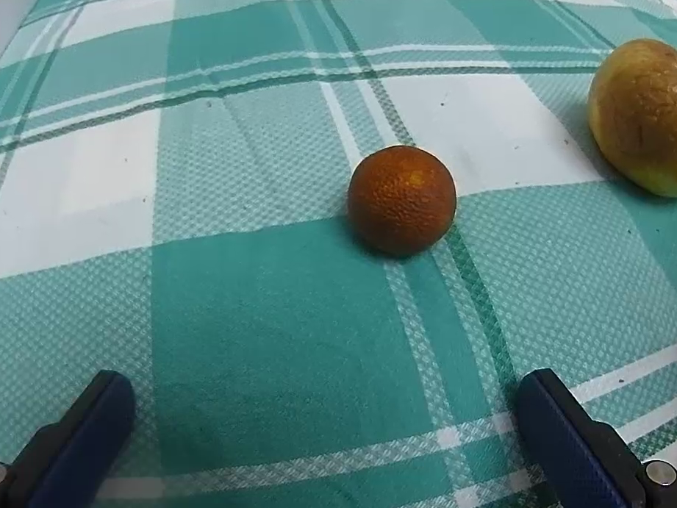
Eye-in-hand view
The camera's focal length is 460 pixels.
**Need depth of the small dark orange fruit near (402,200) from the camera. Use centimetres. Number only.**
11.8

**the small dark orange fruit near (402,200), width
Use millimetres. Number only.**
31

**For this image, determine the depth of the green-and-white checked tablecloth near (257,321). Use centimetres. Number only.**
12.1

